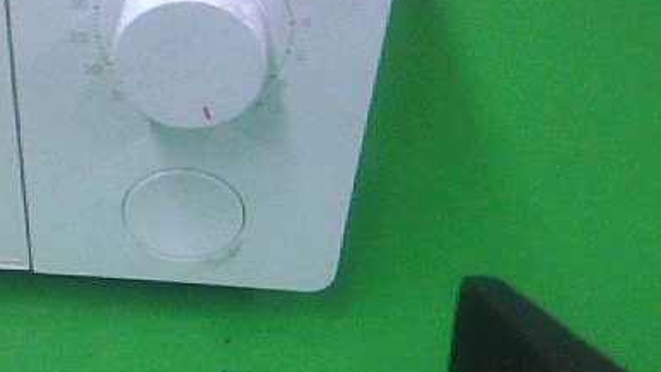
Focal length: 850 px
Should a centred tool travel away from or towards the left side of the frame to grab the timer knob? towards
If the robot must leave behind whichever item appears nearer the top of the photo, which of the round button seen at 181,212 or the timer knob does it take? the round button
